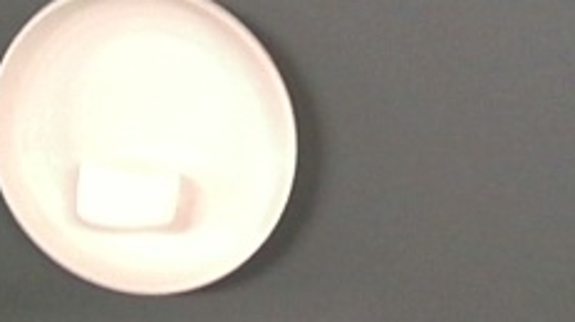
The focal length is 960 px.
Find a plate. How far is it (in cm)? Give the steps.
Location: (142, 112)
Endpoints: (29, 22), (255, 248)
Span in pixels = sqrt((255 - 29)^2 + (248 - 22)^2) = 320 px
Actual span ≈ 19.6 cm
Depth = focal length * actual span / span in pixels = 960 * 19.6 / 320 = 58.8 cm
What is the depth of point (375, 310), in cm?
62.4
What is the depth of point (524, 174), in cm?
59.0
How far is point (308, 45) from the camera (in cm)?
58.9
